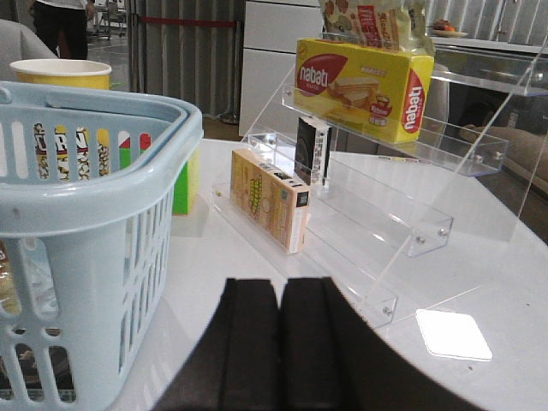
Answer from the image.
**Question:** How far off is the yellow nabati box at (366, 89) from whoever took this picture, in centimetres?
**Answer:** Roughly 47.7 centimetres.

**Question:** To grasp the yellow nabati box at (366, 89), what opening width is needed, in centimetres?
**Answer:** It's about 9.2 centimetres across.

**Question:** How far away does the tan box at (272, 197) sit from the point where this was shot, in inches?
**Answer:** Roughly 20.0 inches.

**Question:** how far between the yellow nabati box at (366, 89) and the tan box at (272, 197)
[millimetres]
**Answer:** They're about 164 millimetres apart.

